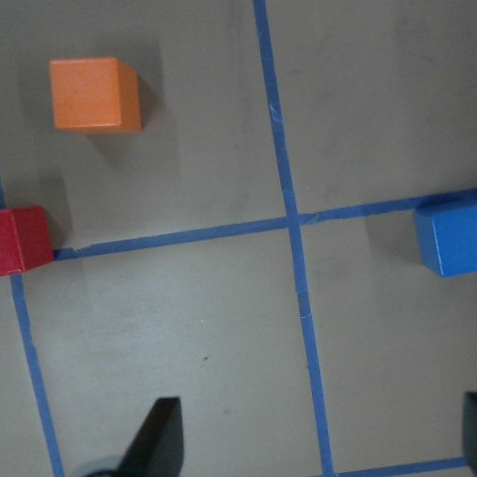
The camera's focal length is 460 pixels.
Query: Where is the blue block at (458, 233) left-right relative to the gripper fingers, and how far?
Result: Right: 11.8 cm
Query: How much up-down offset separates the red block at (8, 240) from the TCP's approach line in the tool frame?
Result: Up: 3.5 cm
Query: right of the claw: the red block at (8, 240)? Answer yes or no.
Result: No
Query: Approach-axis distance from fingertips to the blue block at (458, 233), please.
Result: Approximately 19.3 cm
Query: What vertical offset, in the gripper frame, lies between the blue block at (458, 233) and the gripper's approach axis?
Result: Up: 4.1 cm
